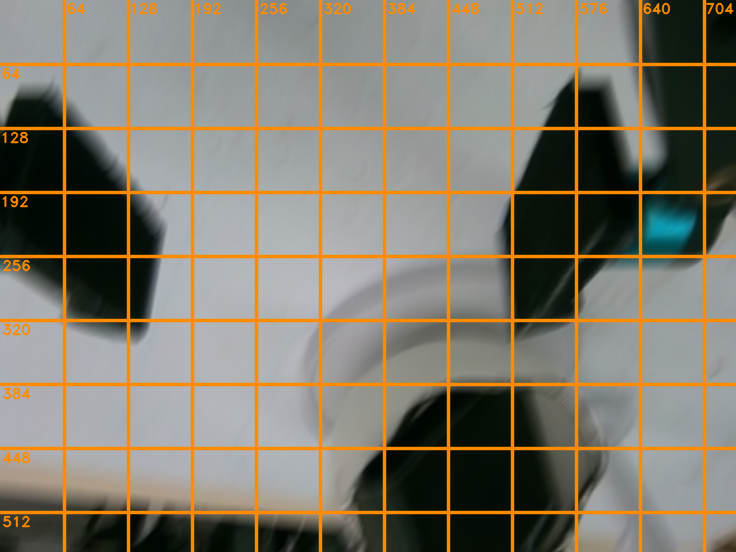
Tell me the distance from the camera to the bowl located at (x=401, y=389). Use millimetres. ~224 millimetres
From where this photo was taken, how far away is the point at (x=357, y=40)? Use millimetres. ~186 millimetres
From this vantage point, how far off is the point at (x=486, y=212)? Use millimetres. ~242 millimetres
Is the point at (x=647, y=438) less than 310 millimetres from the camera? no
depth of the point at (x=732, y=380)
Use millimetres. ~366 millimetres
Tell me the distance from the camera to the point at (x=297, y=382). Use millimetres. ~307 millimetres
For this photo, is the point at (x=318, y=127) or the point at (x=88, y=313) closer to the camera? the point at (x=88, y=313)
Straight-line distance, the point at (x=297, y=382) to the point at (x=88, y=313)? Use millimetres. ~220 millimetres
